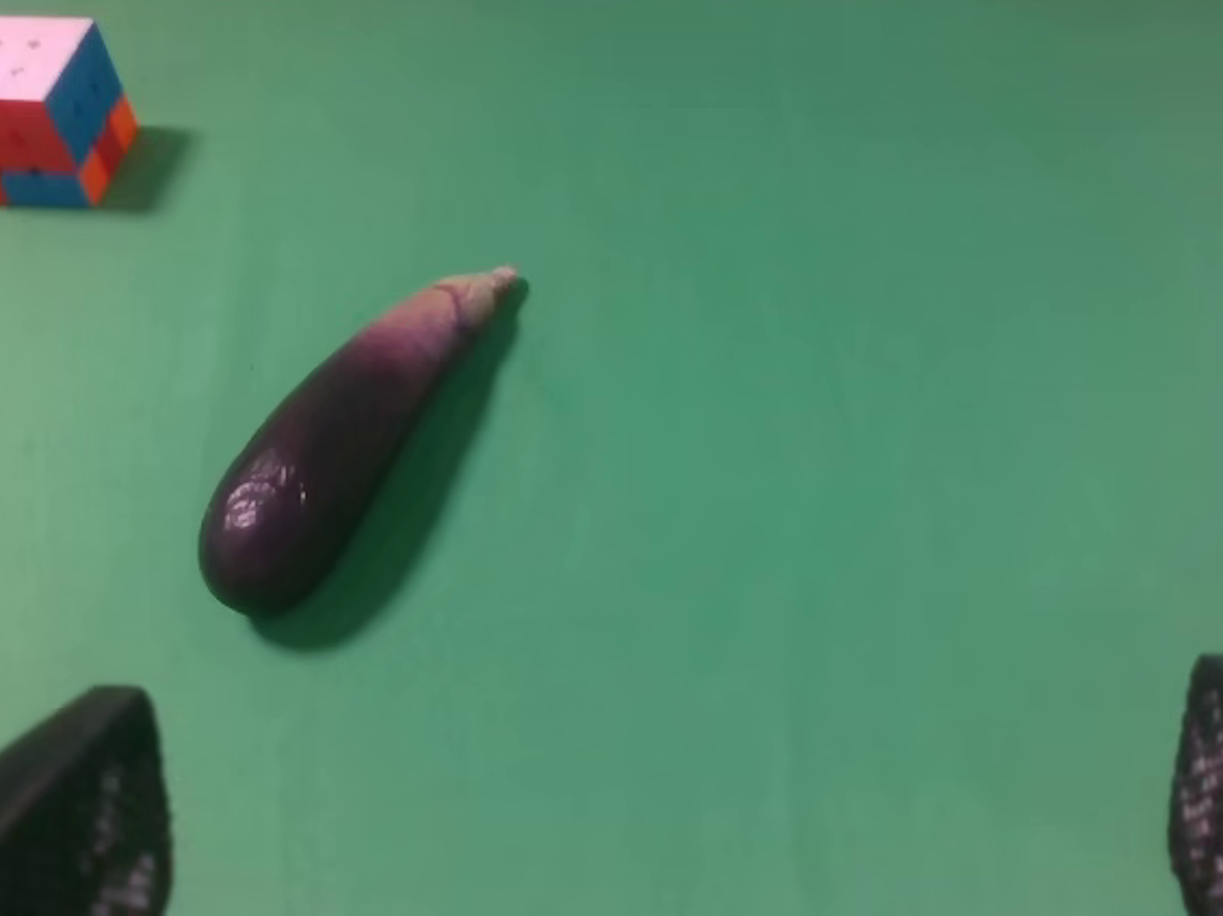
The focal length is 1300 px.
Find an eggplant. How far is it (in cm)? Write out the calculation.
Position in the image: (334, 464)
Edges: (294, 387), (398, 455)
Apparent span = √((398 - 294)² + (455 - 387)²) = 124 px
Physical span ≈ 4.1 cm
Depth = focal length × physical span / apparent span = 1300 × 4.1 / 124 = 43.0 cm
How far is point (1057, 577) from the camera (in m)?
0.41
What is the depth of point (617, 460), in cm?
44.7
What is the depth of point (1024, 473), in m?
0.43
